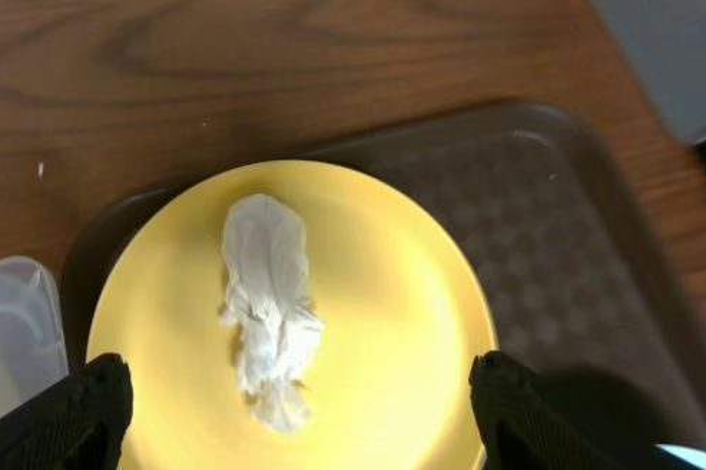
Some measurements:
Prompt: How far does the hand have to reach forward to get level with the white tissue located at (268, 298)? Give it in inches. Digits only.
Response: 4.0

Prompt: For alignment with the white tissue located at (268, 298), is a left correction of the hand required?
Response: yes

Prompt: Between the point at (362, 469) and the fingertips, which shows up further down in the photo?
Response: the point at (362, 469)

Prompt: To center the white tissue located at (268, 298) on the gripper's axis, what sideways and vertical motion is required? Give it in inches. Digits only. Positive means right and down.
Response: -0.5, 2.2

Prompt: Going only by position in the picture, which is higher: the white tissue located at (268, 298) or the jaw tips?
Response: the white tissue located at (268, 298)

